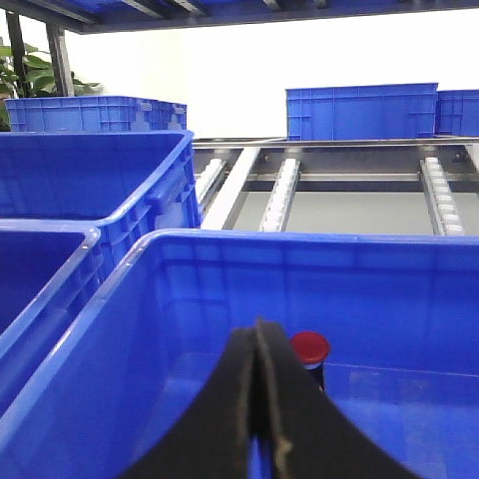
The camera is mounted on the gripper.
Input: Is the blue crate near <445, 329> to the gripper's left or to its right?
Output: Right!
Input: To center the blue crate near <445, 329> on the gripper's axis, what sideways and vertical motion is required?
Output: 189 millimeters to the right, then 186 millimeters down.
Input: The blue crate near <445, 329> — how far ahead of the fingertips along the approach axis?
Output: Roughly 307 millimeters.
